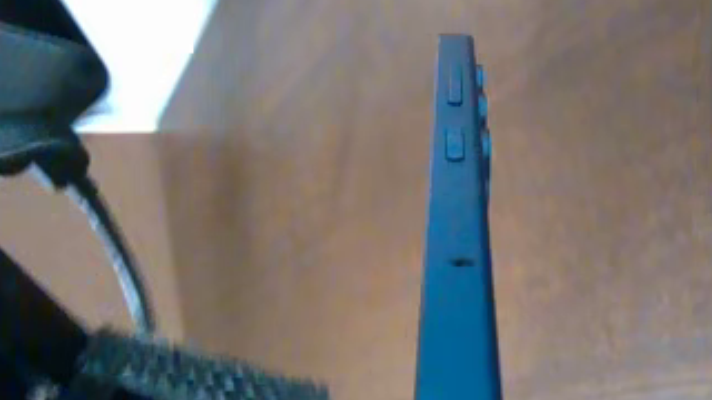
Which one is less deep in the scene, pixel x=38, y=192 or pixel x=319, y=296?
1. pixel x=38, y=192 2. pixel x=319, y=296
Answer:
2.
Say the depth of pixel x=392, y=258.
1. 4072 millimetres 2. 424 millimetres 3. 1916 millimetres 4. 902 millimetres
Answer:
2.
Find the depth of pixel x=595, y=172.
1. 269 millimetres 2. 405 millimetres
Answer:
1.
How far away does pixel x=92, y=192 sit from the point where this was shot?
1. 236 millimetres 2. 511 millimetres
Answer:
1.
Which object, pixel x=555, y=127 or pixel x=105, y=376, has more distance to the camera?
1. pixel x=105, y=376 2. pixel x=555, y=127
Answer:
2.
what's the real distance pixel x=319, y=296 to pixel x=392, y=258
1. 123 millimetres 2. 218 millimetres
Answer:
1.
